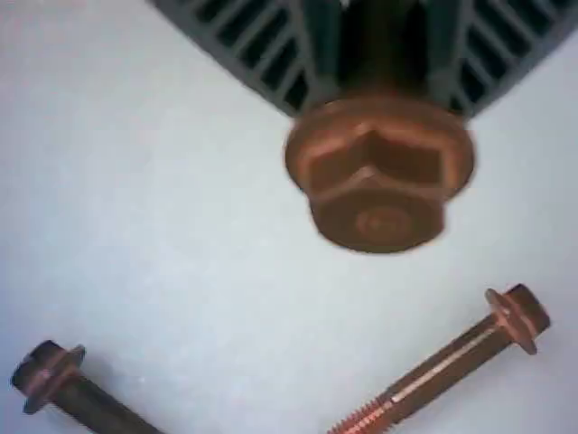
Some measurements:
Is pixel (102, 335) out past 390 mm from the camera? -> No
Q: distance between pixel (502, 276) and pixel (25, 282), in mm? -> 298 mm
Tell me the distance from the camera to pixel (118, 328). Answer in mm. -> 267 mm
